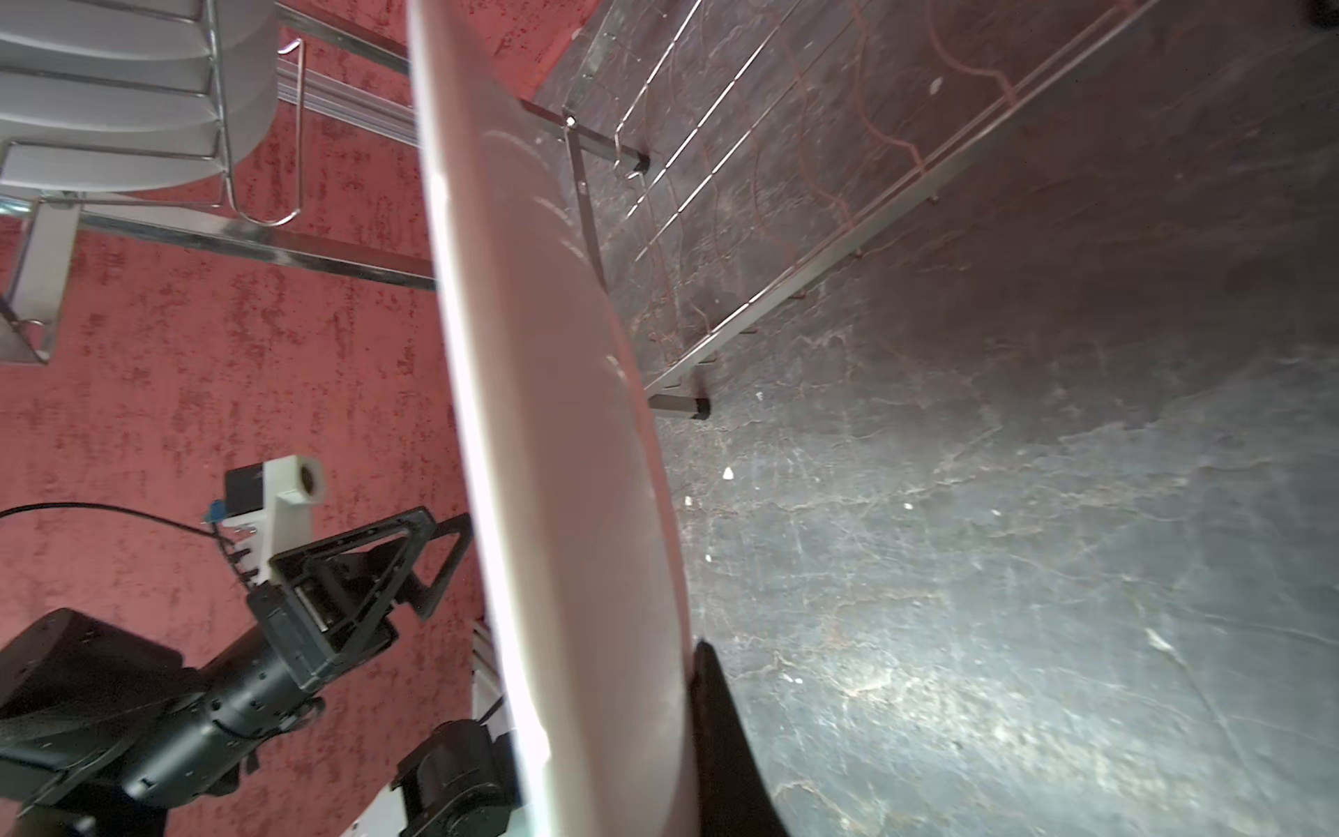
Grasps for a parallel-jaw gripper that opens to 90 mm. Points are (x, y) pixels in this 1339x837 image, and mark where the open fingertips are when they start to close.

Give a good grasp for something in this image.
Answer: [[686, 384], [686, 432]]

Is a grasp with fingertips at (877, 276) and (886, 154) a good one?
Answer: Yes

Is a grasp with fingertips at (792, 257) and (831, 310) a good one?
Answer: Yes

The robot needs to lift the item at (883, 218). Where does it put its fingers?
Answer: [[870, 280], [878, 154]]

